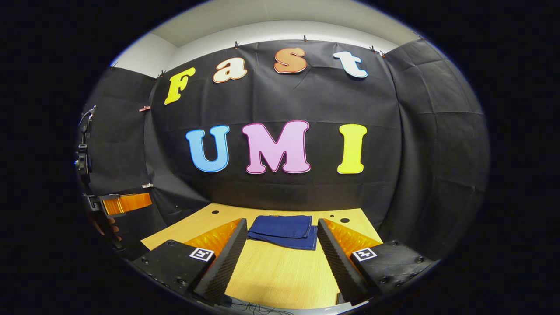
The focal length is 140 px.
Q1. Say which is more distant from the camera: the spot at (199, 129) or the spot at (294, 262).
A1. The spot at (199, 129).

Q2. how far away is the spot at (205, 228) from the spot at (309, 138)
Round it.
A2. About 32 in.

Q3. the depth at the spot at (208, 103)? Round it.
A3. About 29 in.

